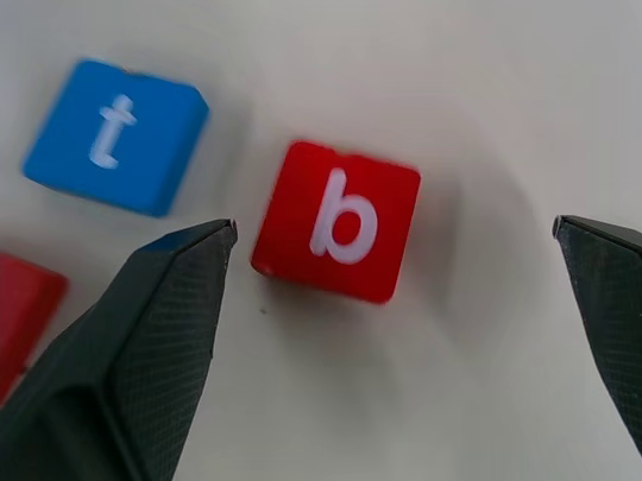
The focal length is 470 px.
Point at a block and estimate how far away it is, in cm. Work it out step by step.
Position in the image: (120, 133)
Endpoints: (49, 117), (190, 156)
Apparent size = sqrt((190 - 49)**2 + (156 - 117)**2) = 146 px
Real size ~ 3.4 cm
Depth = focal length * real size / apparent size = 470 * 3.4 / 146 = 10.9 cm
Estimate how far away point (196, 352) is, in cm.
7.9
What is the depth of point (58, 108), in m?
0.112
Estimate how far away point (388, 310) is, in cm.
11.3
